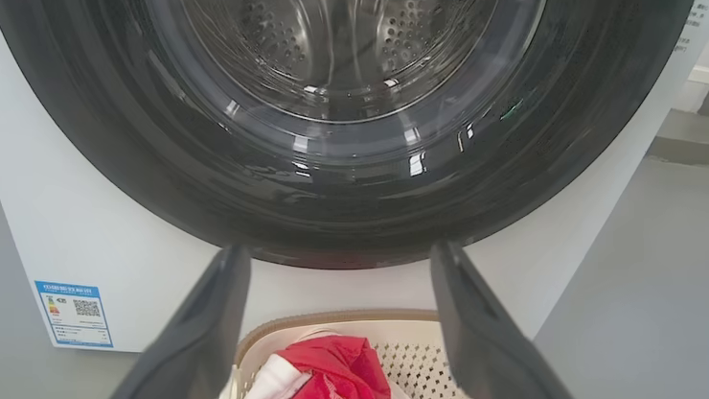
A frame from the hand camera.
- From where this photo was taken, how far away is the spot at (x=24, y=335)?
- 0.611 m
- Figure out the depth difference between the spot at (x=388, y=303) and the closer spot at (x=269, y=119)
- 0.116 m
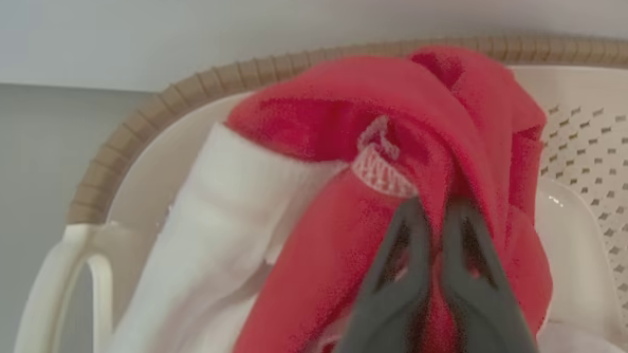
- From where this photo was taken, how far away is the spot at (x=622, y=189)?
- 0.243 m
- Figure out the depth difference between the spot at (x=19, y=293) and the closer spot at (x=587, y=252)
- 0.084 m
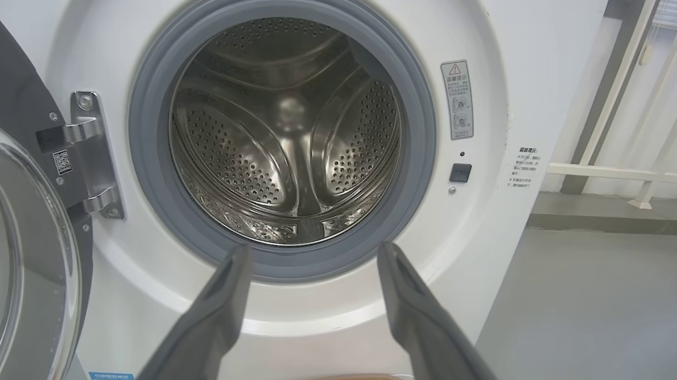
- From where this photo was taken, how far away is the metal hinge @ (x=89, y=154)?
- 0.323 m
